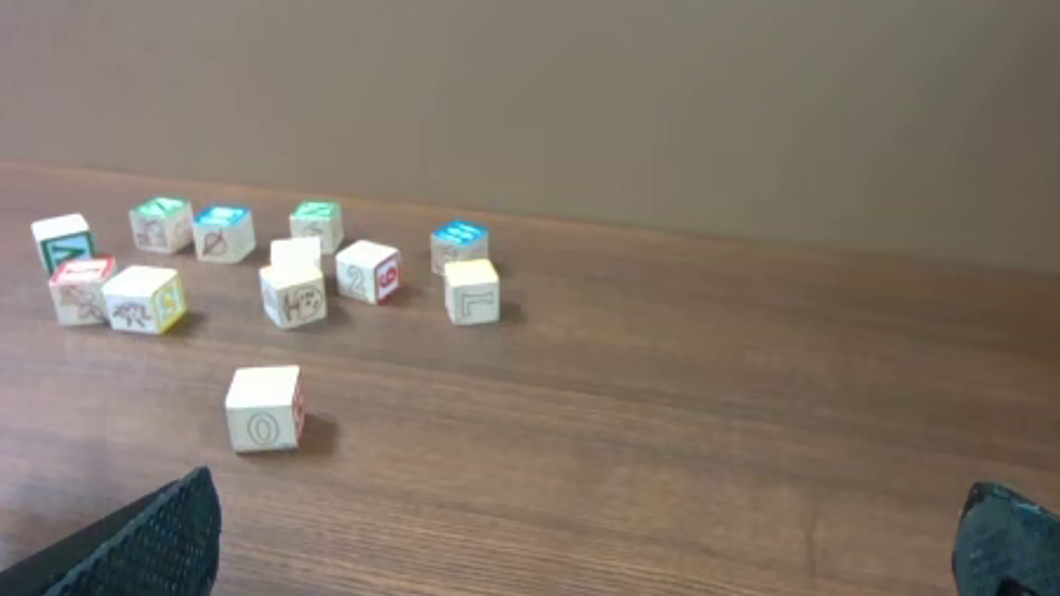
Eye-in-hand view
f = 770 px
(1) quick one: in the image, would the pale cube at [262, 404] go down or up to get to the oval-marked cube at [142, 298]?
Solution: Up
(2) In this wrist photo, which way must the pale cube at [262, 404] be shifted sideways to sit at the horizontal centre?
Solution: Right
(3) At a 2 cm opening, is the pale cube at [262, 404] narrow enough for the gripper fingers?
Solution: No
